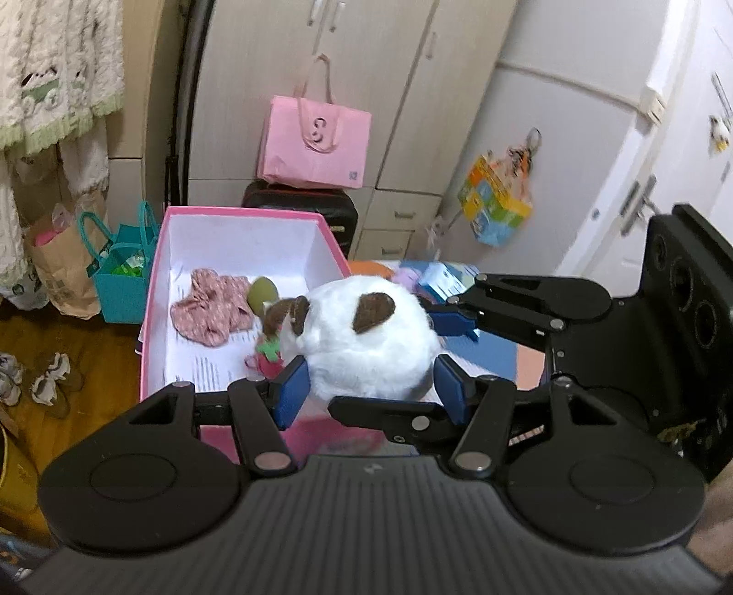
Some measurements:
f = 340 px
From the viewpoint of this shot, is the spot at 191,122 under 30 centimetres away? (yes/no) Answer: no
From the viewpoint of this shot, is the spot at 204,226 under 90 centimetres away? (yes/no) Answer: yes
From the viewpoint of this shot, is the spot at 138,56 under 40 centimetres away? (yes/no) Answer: no
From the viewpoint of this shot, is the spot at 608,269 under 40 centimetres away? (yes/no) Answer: no
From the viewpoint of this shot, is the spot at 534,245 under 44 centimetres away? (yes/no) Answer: no
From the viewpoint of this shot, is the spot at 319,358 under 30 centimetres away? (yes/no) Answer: yes
